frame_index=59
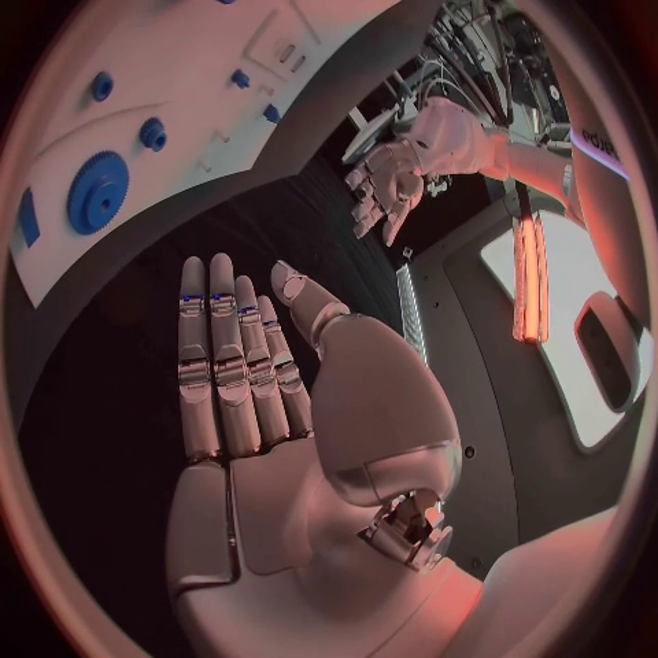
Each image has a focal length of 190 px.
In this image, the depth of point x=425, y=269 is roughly 231 cm.
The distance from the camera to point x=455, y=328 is 158 cm.
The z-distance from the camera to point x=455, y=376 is 136 cm.
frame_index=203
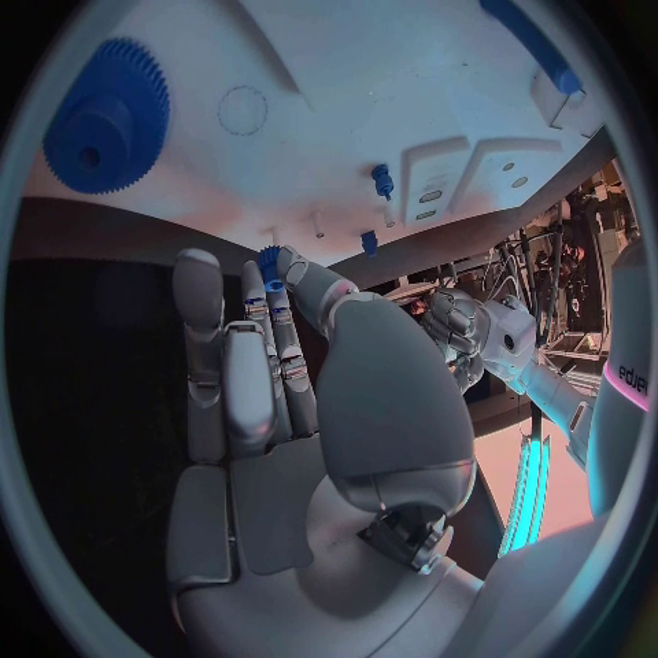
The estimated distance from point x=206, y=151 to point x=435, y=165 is 15 cm.
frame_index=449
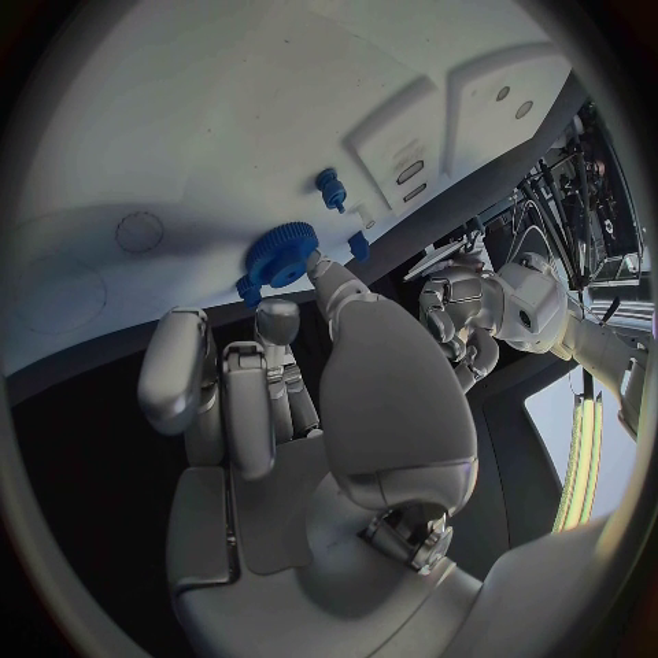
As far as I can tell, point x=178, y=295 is 11 cm from the camera.
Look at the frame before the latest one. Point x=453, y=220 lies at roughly 21 cm from the camera.
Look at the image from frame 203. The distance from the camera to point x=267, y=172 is 9 cm.
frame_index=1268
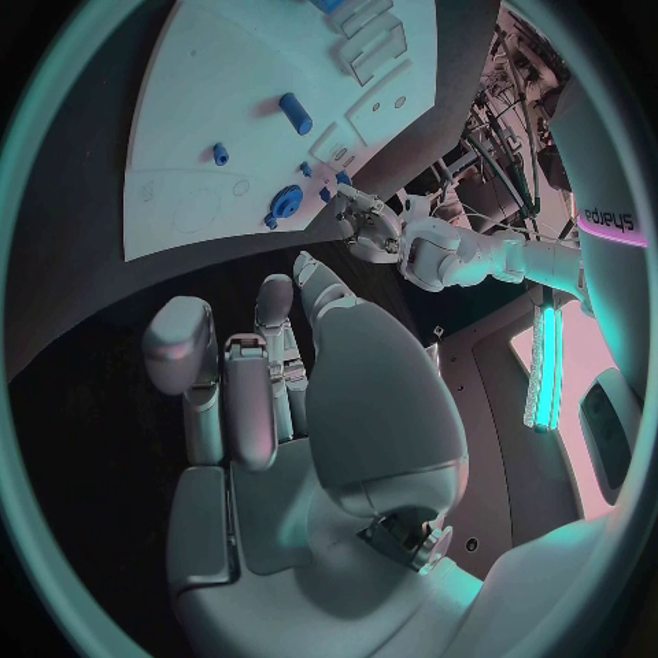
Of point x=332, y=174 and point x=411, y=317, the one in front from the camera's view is point x=332, y=174.
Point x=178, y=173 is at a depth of 12 cm.
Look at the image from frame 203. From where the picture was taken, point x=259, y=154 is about 8 cm away.
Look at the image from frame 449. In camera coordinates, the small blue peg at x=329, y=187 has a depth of 9 cm.
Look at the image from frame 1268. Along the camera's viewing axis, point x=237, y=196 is 20 cm out.
